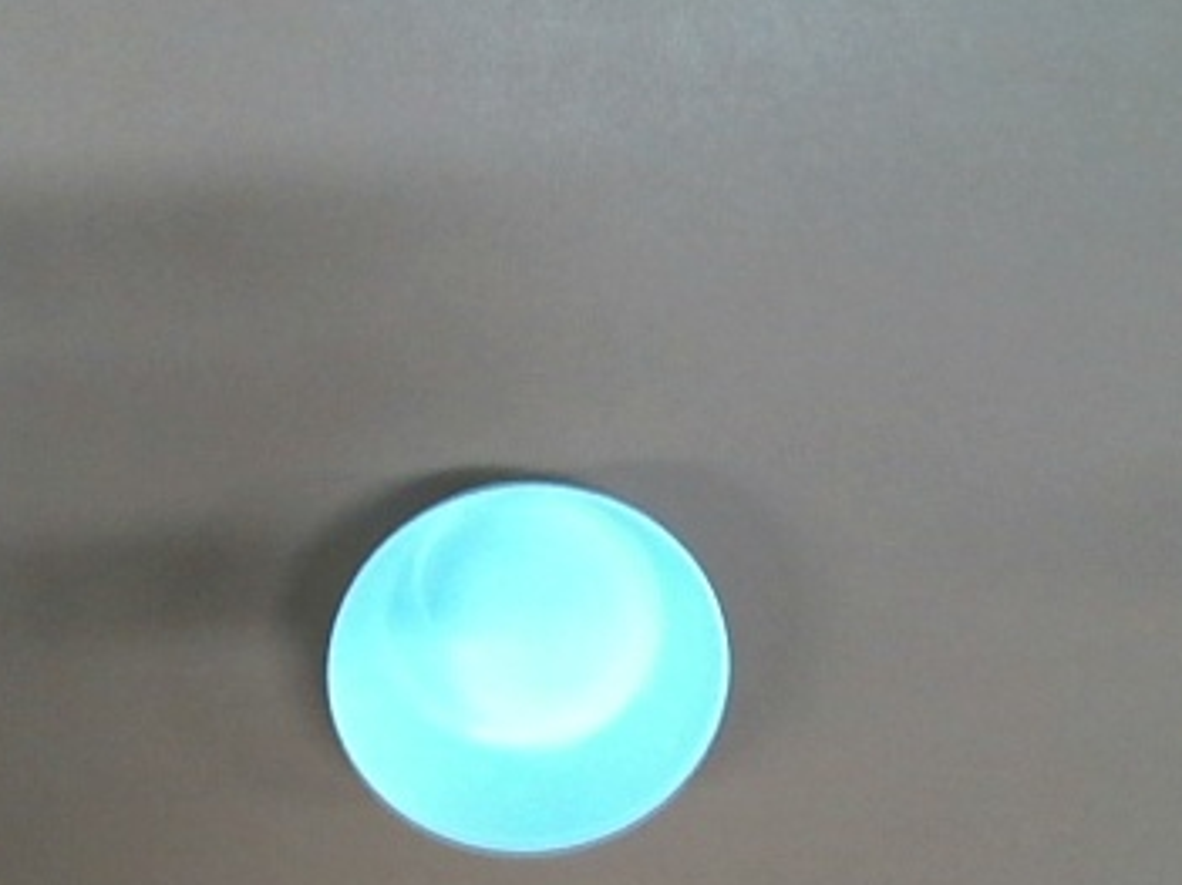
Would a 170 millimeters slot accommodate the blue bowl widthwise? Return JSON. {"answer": true}
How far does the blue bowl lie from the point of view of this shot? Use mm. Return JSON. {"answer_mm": 426}
